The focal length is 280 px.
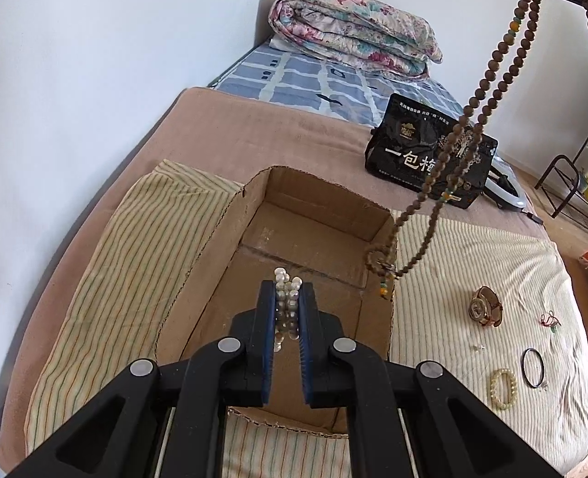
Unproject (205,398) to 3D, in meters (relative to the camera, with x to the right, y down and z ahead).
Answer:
(-0.021, 0.039, 0.058)

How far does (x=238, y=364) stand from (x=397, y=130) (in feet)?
1.492

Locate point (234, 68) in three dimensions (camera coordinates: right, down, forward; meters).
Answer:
(-0.184, -0.534, 0.759)

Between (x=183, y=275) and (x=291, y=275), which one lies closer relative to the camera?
(x=183, y=275)

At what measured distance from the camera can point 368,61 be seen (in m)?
0.975

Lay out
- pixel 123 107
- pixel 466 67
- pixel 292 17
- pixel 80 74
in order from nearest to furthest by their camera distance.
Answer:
pixel 80 74
pixel 123 107
pixel 292 17
pixel 466 67

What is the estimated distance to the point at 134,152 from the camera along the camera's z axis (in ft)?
1.335

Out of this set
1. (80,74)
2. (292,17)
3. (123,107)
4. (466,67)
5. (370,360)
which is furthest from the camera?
(466,67)

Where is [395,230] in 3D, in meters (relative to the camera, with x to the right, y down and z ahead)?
(0.114, -0.008, 0.304)

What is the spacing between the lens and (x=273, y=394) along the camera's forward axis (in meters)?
0.226

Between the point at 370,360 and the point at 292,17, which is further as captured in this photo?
the point at 292,17

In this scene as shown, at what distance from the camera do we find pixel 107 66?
0.832 ft

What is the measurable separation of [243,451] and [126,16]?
1.663 ft

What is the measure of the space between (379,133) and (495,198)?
344 mm

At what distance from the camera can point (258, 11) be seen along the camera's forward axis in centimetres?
82.5

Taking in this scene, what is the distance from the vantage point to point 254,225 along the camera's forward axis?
1.107 feet

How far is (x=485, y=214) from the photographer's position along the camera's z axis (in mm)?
500

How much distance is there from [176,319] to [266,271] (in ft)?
0.399

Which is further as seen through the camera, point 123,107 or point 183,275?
point 123,107

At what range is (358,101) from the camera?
72.6cm

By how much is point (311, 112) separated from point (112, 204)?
0.452 m

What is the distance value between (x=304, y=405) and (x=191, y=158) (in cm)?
36.7

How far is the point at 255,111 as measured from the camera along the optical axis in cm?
52.9
